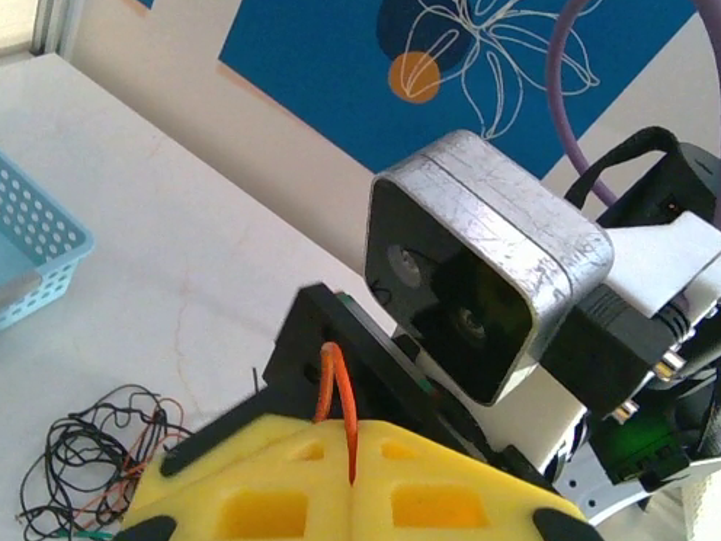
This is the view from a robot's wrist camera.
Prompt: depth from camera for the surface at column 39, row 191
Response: 50.0 cm

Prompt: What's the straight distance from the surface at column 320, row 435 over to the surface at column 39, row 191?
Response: 51.0 cm

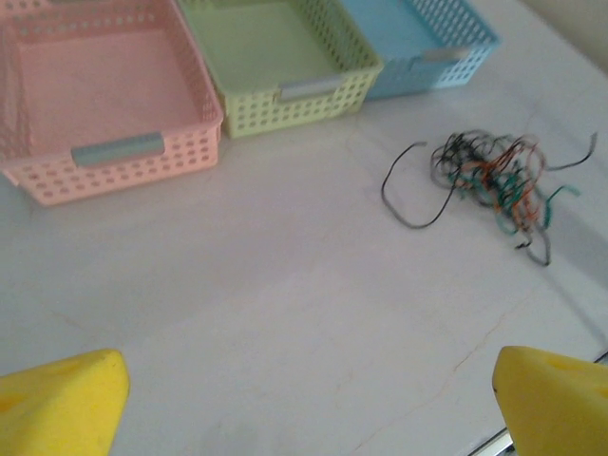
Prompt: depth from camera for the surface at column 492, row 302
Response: 41.6 cm

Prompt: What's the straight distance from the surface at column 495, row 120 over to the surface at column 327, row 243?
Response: 35.4 cm

